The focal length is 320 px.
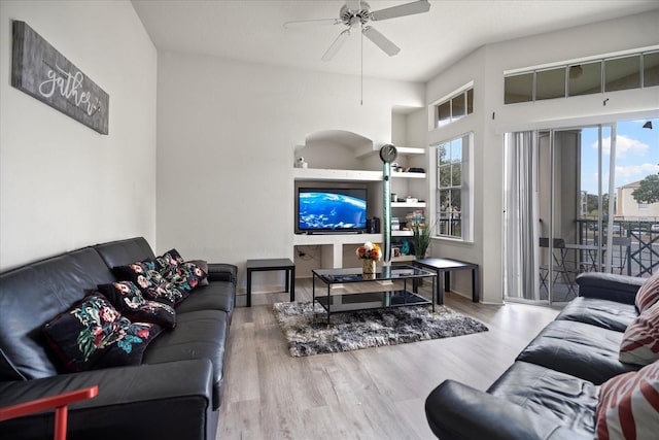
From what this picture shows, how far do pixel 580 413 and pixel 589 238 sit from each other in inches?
129

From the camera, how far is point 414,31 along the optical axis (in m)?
3.68

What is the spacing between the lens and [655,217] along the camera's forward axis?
3.34 m

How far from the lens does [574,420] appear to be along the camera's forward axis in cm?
112

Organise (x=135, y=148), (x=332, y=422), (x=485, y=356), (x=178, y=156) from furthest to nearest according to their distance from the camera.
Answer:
(x=178, y=156)
(x=135, y=148)
(x=485, y=356)
(x=332, y=422)

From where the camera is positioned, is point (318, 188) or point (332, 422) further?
point (318, 188)

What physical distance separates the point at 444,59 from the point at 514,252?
108 inches

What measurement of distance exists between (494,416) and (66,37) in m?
2.90

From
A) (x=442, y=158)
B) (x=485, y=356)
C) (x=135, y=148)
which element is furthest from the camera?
(x=442, y=158)

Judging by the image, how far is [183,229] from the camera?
4.25m

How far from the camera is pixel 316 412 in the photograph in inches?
72.3

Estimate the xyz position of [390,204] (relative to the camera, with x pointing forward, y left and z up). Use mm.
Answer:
(4910, -933, 235)

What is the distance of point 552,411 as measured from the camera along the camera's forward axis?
1163mm

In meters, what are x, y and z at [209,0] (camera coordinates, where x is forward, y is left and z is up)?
(3.12, 1.16, 2.12)

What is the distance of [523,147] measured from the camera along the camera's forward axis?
155 inches

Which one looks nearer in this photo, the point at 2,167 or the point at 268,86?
the point at 2,167

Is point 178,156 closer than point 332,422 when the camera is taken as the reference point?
No

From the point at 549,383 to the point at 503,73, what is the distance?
3.81 meters

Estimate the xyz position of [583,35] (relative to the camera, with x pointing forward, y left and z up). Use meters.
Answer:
(3.57, -2.81, 2.04)

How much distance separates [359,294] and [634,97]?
140 inches

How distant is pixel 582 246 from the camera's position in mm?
3705

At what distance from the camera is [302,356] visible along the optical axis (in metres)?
2.54

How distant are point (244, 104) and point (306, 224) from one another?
6.26 feet
